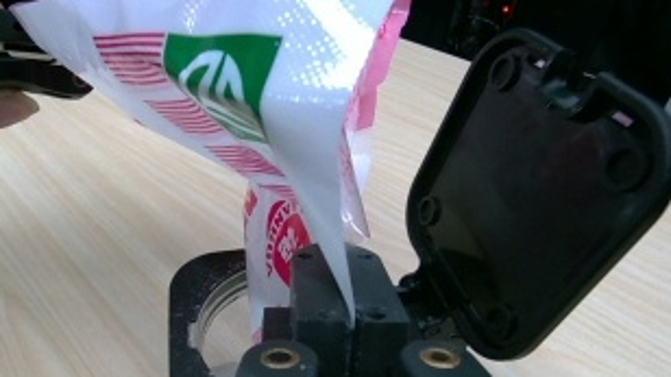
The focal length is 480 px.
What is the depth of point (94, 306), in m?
0.26
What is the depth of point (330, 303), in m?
0.08
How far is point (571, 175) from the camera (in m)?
0.11
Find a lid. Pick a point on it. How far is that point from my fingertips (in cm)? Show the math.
Where the fingertips would meet: at (326, 280), depth ≈ 11.2 cm
Lid: at (545, 184), depth ≈ 11.5 cm
Ahead = object depth - fingertip depth = 11.5 - 11.2 = 0.3 cm
Right of the fingertips ≈ 5.4 cm
Down from the fingertips ≈ -2.3 cm
Total distance = √(ahead² + right² + down²) = √(0.3² + 5.4² + (-2.3)²) = 5.9 cm
